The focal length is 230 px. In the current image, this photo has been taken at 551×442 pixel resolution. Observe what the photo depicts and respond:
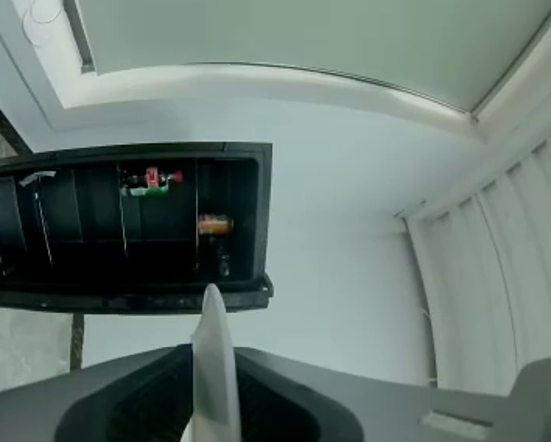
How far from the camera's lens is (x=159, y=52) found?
0.733 metres

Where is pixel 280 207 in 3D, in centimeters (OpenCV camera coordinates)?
(4.0, -9.3, 167.1)

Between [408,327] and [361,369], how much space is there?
22.31 inches

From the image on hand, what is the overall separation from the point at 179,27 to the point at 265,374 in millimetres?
1029

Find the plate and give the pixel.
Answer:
(217, 416)

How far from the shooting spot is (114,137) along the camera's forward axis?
2.602 feet

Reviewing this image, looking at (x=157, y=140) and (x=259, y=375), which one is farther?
(x=157, y=140)

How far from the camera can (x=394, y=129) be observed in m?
1.115

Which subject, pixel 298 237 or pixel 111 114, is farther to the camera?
pixel 298 237

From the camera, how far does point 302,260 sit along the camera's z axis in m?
1.759

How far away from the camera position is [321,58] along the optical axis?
0.947m

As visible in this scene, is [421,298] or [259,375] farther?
[421,298]

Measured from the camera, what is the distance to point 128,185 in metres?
0.543

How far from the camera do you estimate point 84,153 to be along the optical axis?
1.303 feet

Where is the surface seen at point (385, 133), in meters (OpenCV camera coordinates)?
(0.544, -0.420, 1.129)

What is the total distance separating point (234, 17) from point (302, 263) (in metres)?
1.512

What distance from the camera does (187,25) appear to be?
68.4cm

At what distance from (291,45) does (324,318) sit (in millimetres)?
1602
